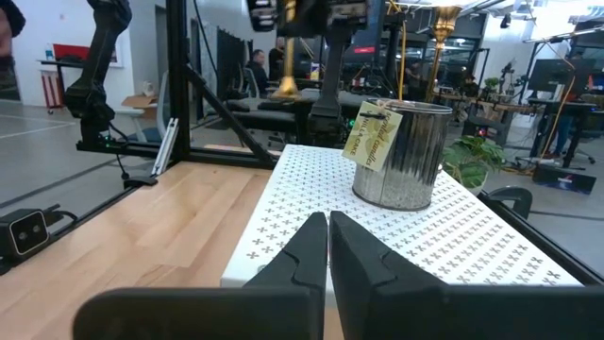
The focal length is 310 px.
For point (190, 176) and point (586, 165), whose distance to the camera is larger?
A. point (190, 176)
B. point (586, 165)
B. point (586, 165)
What's the distance from my viewpoint to point (92, 163)?
A. 3.03 m
B. 1.81 m
C. 1.08 m
D. 0.65 m
A. 3.03 m
Point (412, 208) is it farther from camera than point (236, 215)?
A. No
B. Yes
A. No
am i right that point (104, 179) is further from camera than point (460, 48)
A. No
B. Yes
A. No
What's the as-the-crow-flies distance from point (92, 163) to point (190, 176)?
A. 1.37 m
B. 2.97 m
B. 2.97 m
what is distance between point (460, 48) and point (236, 215)
A. 3.69 m
B. 2.60 m
C. 5.23 m
C. 5.23 m
